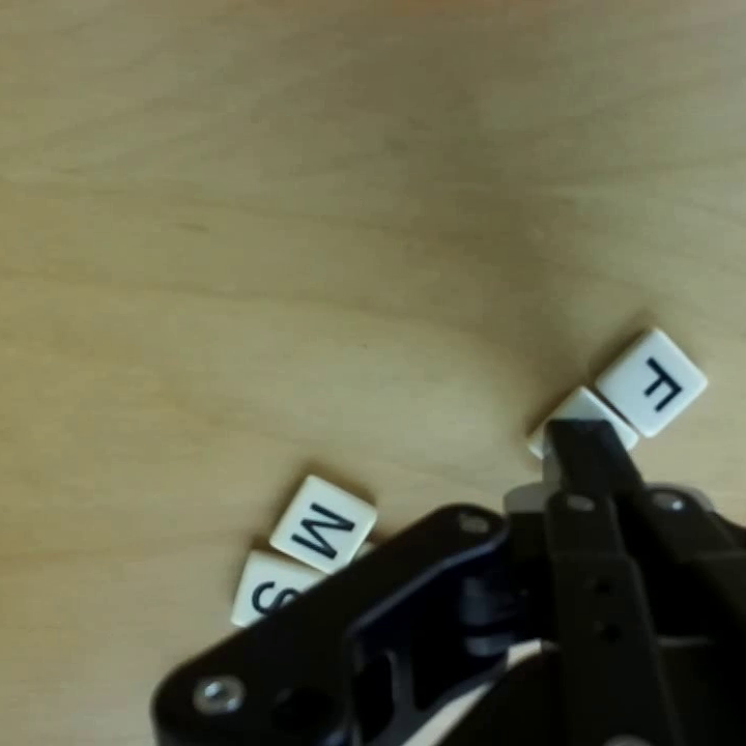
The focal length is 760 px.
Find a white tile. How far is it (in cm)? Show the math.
Pixel: (652, 384)
Opposite edges: (622, 413), (683, 352)
Span in pixels = sqrt((683 - 622)**2 + (413 - 352)**2) = 86 px
Physical span ~ 1.8 cm
Distance from the camera = focal length * physical span / span in pixels = 760 * 1.8 / 86 = 15.9 cm
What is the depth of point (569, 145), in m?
0.153
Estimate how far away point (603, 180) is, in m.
0.156
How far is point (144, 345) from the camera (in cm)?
15.8
